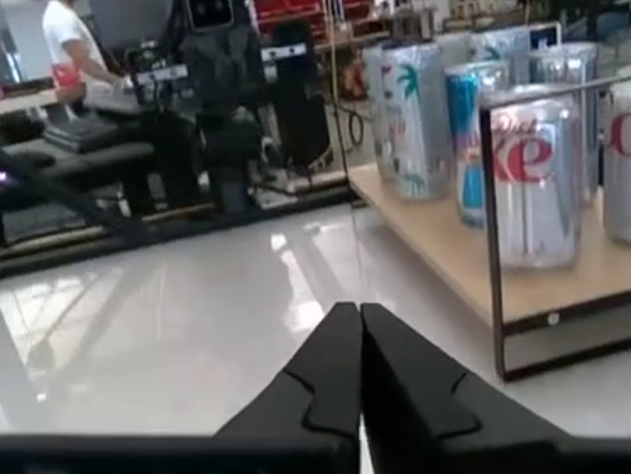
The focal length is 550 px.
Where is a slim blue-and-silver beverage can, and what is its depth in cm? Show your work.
Position in the image: (415, 109)
Endpoints: (409, 47), (426, 198)
Size in pixels = √((426 − 409)² + (198 − 47)²) = 152 px
Real size ≈ 15.7 cm
Distance = focal length × real size ÷ size in pixels = 550 × 15.7 ÷ 152 = 56.8 cm
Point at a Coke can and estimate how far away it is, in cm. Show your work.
Position in the image: (535, 127)
Endpoints: (531, 85), (543, 267)
Size in pixels = √((543 − 531)² + (267 − 85)²) = 182 px
Real size ≈ 12.6 cm
Distance = focal length × real size ÷ size in pixels = 550 × 12.6 ÷ 182 = 38.1 cm
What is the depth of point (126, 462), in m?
0.035
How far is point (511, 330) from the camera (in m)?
0.352
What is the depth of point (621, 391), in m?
0.340
